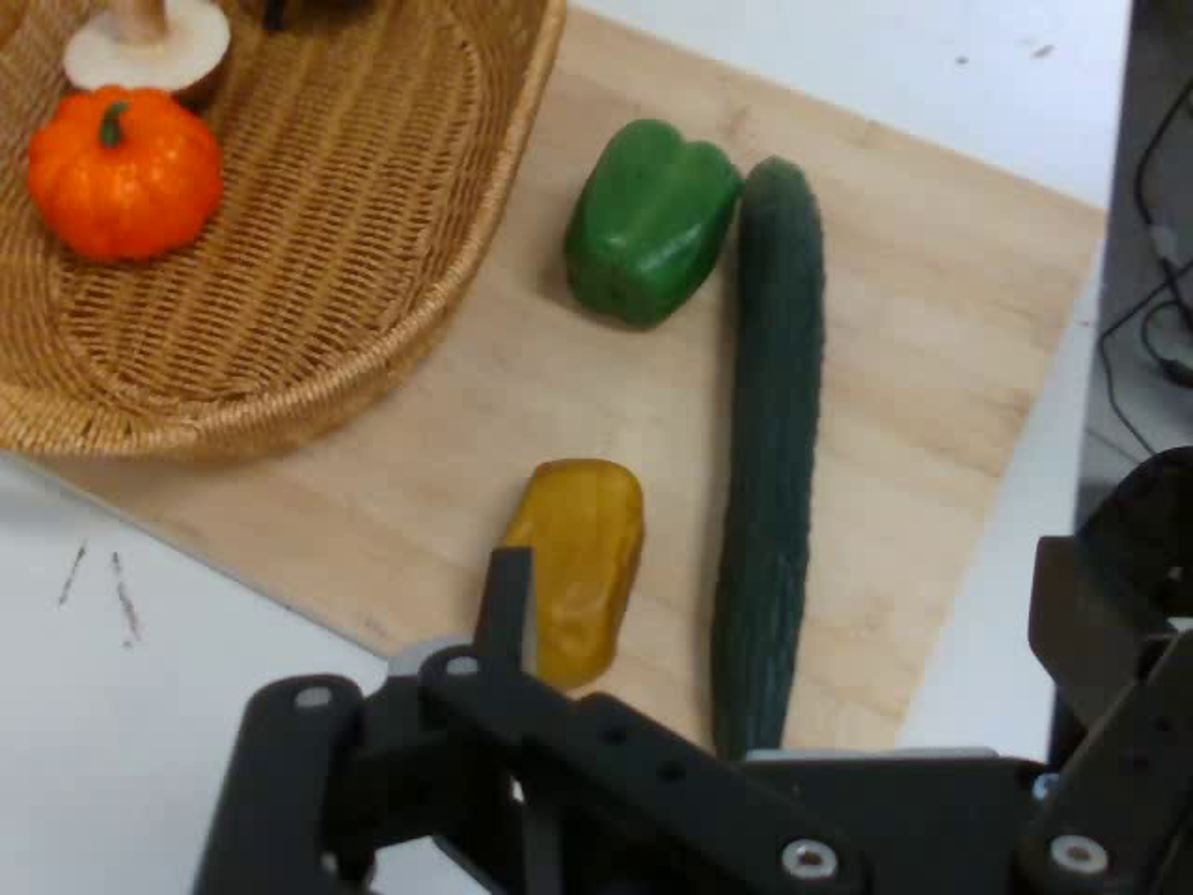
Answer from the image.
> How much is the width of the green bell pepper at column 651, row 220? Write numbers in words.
seven centimetres
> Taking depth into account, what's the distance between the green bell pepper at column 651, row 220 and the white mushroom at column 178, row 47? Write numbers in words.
twenty-five centimetres
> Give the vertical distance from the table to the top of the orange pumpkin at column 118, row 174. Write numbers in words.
six centimetres
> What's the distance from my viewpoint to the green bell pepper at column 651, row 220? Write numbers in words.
forty-nine centimetres
